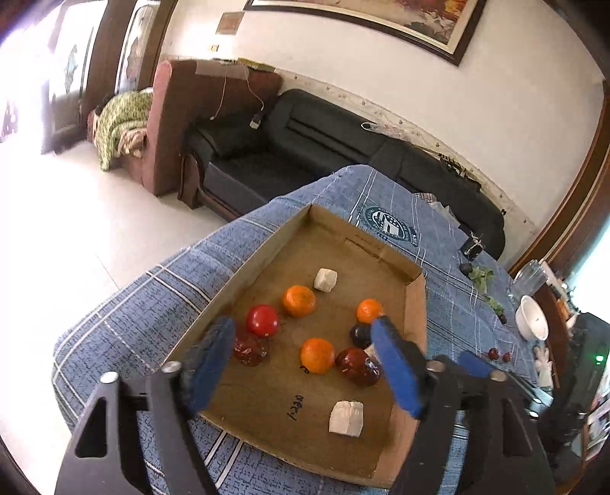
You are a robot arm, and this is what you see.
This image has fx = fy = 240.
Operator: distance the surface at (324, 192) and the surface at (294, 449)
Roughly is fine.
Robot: 42 cm.
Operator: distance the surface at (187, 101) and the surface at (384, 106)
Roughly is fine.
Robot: 126 cm.
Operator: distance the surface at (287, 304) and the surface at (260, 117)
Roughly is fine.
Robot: 157 cm.
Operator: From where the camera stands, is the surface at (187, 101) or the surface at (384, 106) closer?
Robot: The surface at (187, 101).
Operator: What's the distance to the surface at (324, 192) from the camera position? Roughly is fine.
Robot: 45 cm.
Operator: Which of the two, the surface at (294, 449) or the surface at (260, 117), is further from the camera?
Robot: The surface at (260, 117).
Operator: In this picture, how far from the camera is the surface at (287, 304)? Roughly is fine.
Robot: 22 cm.
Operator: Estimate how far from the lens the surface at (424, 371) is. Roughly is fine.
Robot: 7 cm.
